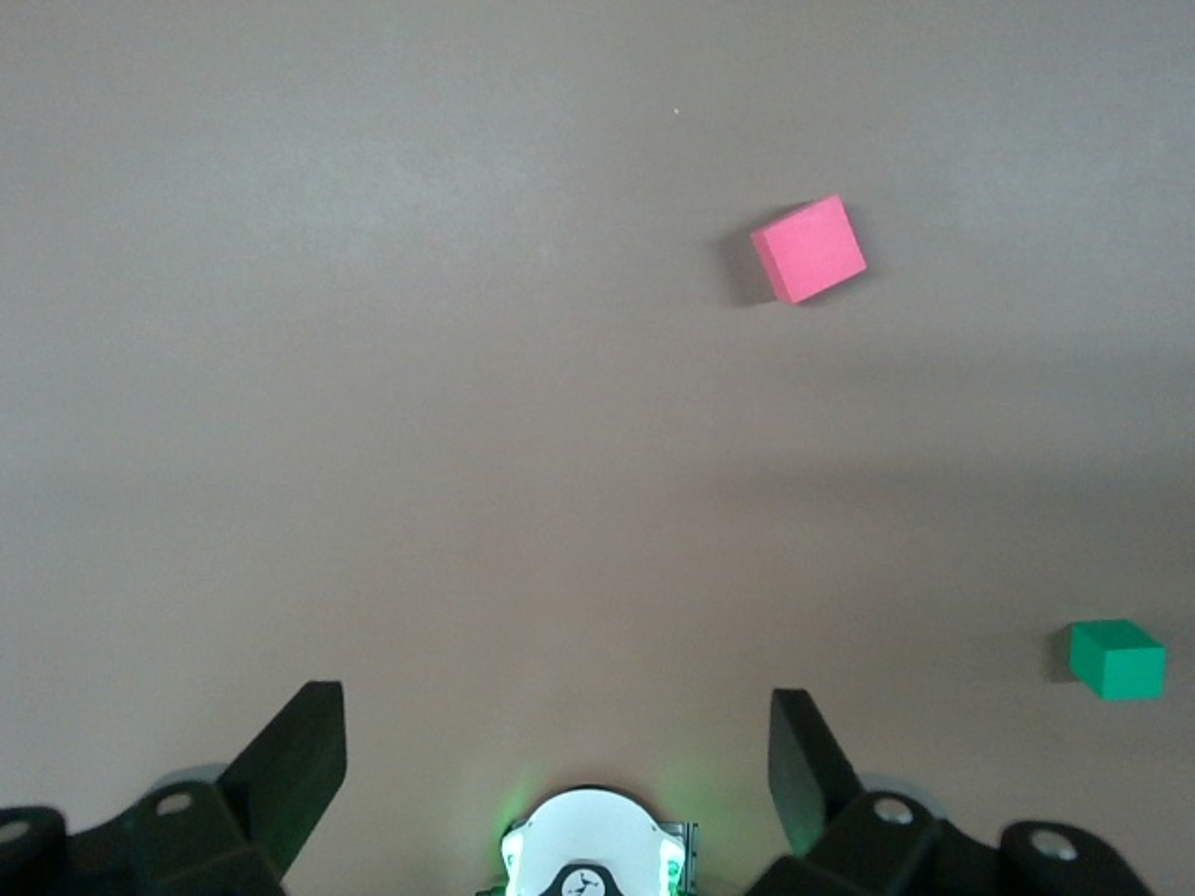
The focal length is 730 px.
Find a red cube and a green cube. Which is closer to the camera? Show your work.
Red cube: pixel (809, 251), depth ≈ 53.3 cm
Green cube: pixel (1117, 659), depth ≈ 61.6 cm
Depths: 53.3 < 61.6
Closer: red cube
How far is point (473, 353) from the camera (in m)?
0.624
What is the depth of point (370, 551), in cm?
67.7
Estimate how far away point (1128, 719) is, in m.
0.682
